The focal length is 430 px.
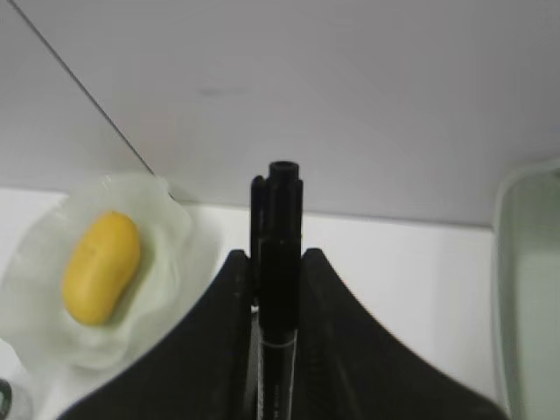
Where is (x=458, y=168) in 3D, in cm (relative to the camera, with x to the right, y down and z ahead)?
(14.1, -2.1, 34.5)

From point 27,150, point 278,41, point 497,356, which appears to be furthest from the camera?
point 27,150

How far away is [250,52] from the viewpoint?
1.015 ft

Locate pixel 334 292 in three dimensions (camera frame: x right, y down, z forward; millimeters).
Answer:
(11, 21, 93)

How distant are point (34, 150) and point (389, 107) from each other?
1.433 feet

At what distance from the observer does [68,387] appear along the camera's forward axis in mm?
419

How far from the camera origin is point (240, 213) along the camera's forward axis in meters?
0.490

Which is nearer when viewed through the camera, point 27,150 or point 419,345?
point 419,345

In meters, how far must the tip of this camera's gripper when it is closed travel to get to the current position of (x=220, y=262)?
0.347

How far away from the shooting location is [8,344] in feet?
1.545

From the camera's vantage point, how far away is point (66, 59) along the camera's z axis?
0.374 metres

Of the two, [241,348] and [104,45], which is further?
[104,45]

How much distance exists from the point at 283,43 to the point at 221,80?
0.067 metres

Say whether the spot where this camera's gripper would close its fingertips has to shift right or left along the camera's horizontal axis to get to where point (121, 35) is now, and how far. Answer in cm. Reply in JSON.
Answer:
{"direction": "left", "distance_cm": 12.2}

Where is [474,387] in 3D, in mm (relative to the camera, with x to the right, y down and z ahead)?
(144, 145, 325)

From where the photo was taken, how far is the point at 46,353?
16.74 inches

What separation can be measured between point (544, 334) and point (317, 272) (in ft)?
1.038

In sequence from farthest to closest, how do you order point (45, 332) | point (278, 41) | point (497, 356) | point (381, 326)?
point (45, 332) > point (497, 356) > point (278, 41) > point (381, 326)

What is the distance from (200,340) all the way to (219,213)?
428mm

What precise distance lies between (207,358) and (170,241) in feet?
1.401

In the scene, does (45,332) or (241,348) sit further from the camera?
(45,332)

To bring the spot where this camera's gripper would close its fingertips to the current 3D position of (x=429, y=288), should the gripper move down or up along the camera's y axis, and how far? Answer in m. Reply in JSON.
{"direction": "down", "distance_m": 0.056}

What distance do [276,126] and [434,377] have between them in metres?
0.314

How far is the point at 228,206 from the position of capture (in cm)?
50.0

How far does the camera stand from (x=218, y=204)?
1.657ft

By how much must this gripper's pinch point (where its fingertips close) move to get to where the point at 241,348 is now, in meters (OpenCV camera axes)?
(-0.007, 0.008, -0.028)

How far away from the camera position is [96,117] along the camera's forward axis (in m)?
0.432
